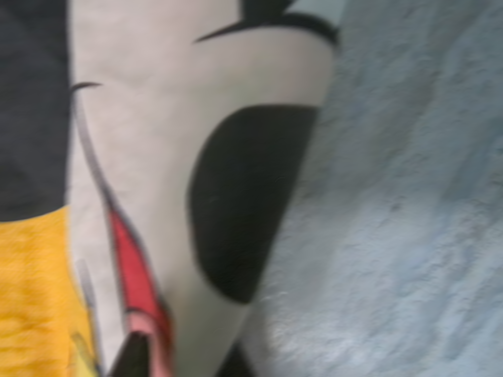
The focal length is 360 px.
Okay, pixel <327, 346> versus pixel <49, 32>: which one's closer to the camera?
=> pixel <49, 32>
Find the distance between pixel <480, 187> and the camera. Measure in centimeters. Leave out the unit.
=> 14.6
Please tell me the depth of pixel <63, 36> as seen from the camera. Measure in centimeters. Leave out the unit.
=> 12.7
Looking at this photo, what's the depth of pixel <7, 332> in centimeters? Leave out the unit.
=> 15.8
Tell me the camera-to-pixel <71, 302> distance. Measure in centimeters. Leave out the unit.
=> 14.6
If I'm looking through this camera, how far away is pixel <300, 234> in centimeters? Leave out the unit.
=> 15.1
